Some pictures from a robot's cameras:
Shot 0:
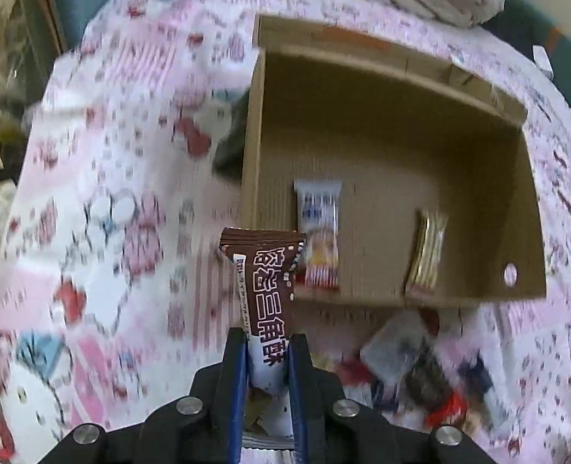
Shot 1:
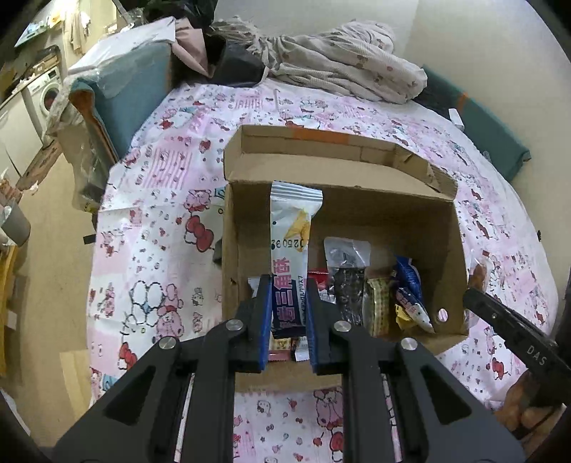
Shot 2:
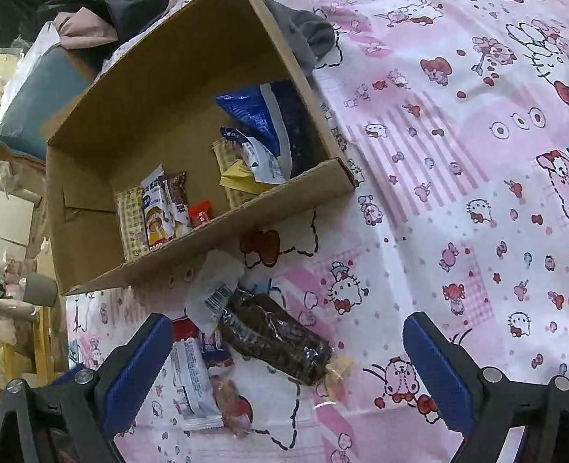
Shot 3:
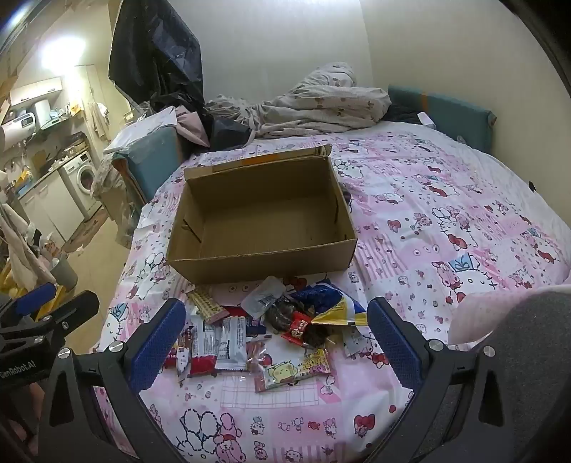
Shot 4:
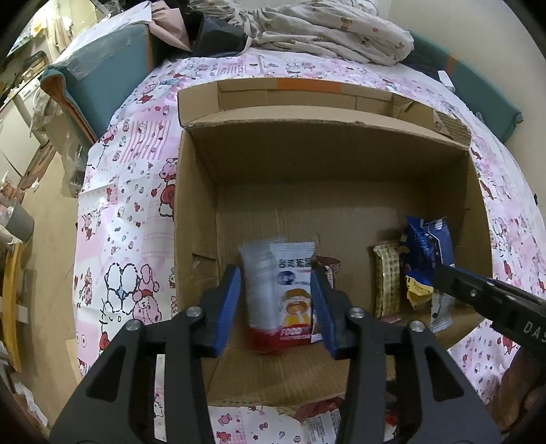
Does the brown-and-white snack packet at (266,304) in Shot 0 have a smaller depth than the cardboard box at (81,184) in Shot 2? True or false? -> true
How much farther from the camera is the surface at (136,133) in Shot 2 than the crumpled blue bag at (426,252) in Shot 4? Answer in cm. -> 12.5 centimetres
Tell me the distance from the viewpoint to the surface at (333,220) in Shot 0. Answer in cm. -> 30.3 centimetres
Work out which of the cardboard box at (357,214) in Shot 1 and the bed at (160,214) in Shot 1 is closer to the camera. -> the cardboard box
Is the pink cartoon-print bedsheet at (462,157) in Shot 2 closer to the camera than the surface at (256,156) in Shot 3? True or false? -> true
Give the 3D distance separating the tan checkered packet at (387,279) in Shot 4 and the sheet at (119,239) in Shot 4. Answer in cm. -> 32.7 centimetres
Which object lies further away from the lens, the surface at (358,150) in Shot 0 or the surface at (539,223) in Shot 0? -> the surface at (358,150) in Shot 0
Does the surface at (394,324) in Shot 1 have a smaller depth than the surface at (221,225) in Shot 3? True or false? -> true
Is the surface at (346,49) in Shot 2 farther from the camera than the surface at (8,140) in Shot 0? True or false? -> false
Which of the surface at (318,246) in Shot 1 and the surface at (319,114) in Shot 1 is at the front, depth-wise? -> the surface at (318,246) in Shot 1
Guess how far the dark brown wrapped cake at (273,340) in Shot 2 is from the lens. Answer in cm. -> 19.9 centimetres
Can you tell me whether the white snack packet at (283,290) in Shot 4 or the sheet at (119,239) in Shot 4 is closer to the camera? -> the white snack packet
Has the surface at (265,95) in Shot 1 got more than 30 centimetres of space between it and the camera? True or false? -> true
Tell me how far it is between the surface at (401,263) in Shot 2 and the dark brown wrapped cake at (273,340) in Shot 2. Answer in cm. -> 10.6 centimetres
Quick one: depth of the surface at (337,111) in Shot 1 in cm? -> 60.9 centimetres
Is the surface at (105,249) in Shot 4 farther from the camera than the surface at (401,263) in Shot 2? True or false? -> true
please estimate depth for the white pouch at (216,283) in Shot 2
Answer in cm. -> 23.3 centimetres
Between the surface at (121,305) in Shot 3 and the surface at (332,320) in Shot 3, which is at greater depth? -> the surface at (121,305) in Shot 3
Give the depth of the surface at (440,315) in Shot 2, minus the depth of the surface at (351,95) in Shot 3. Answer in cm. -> -71.5 centimetres
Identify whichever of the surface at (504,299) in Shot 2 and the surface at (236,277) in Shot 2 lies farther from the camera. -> the surface at (236,277) in Shot 2
